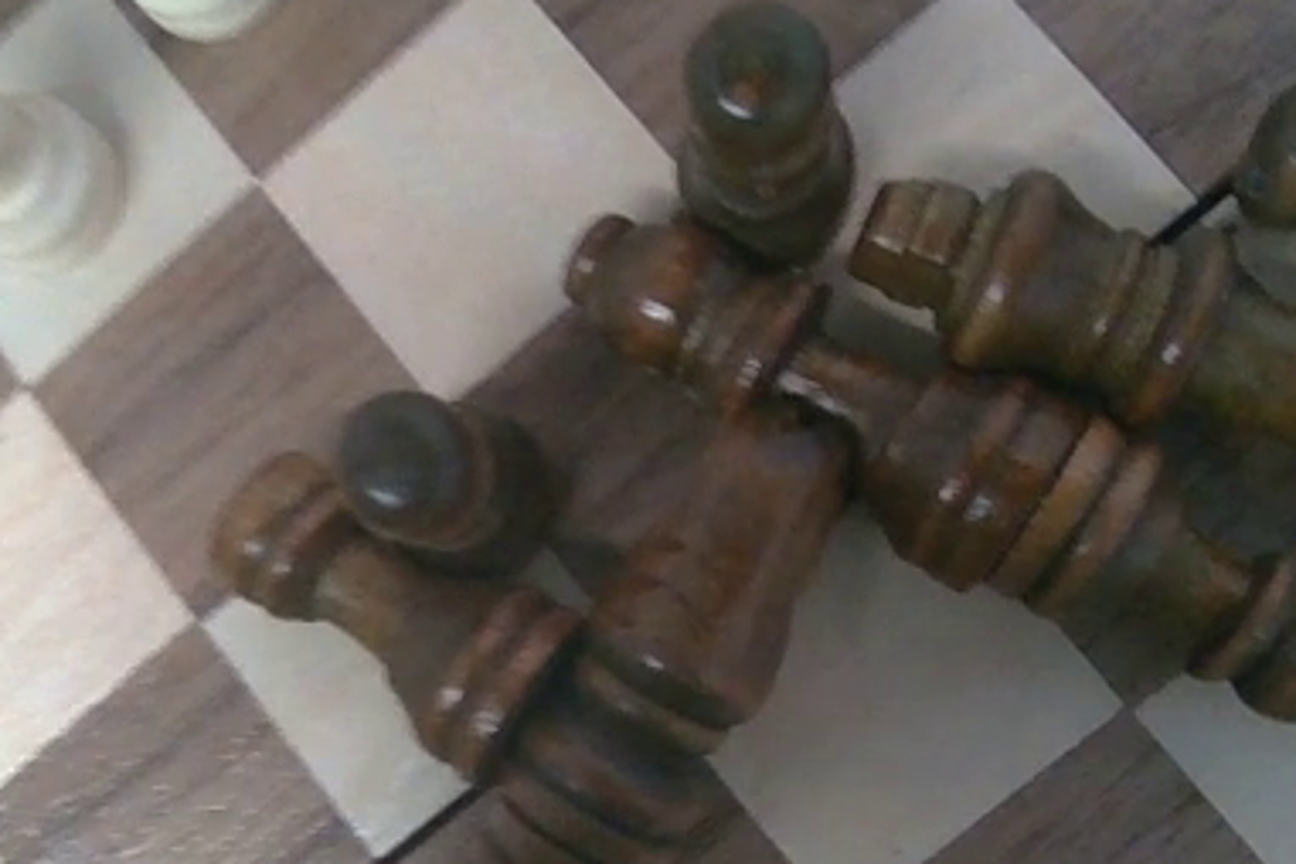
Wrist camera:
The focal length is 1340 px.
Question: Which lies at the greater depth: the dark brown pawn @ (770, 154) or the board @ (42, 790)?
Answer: board

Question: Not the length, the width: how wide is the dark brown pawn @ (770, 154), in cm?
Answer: 1.2

